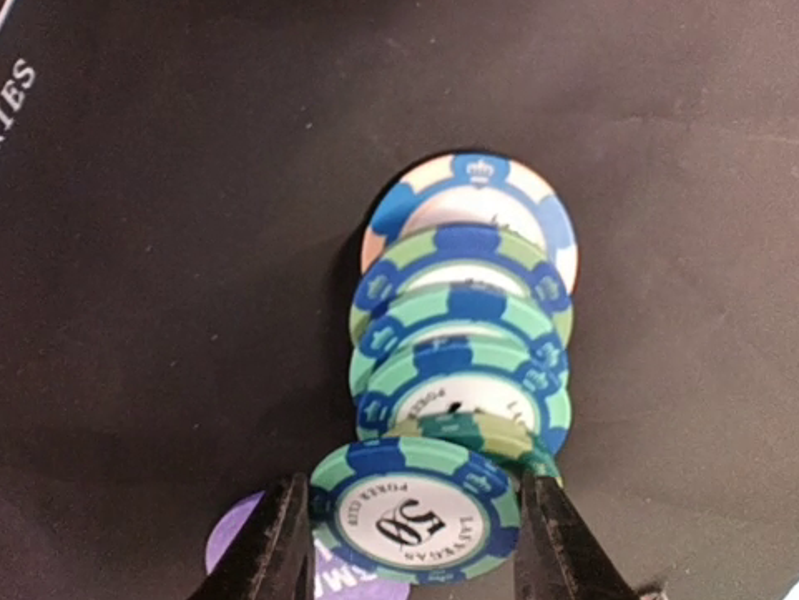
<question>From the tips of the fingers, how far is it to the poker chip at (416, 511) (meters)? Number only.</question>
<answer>0.017</answer>
